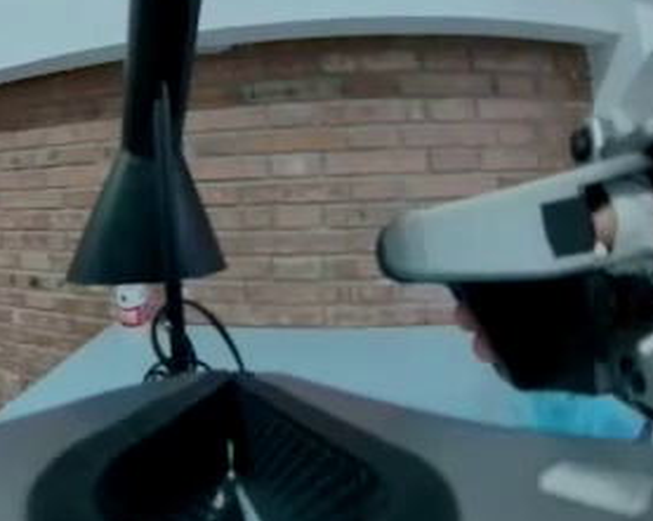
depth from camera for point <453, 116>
~817mm

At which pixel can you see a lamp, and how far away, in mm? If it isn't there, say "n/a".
<152, 175>, 209mm

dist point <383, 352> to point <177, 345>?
~640mm

